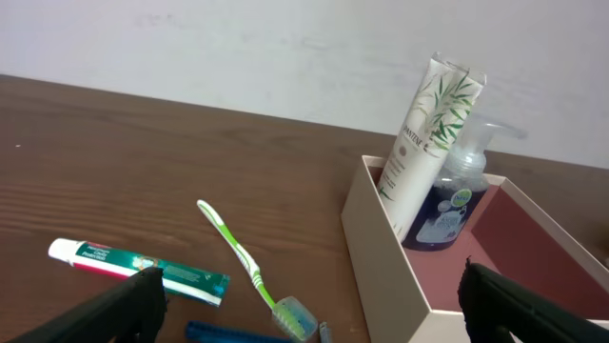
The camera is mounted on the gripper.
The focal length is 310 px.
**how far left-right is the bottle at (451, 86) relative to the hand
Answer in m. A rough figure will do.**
Something like 0.12 meters right.

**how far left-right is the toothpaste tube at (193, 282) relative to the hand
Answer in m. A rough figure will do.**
Something like 0.09 meters left.

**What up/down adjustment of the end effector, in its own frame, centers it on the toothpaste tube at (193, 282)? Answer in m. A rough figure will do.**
It's 0.13 meters down in the gripper's frame.

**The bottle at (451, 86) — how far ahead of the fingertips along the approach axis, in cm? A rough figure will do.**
19 centimeters or so.

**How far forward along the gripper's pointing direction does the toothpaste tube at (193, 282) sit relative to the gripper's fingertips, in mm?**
Approximately 121 millimeters.

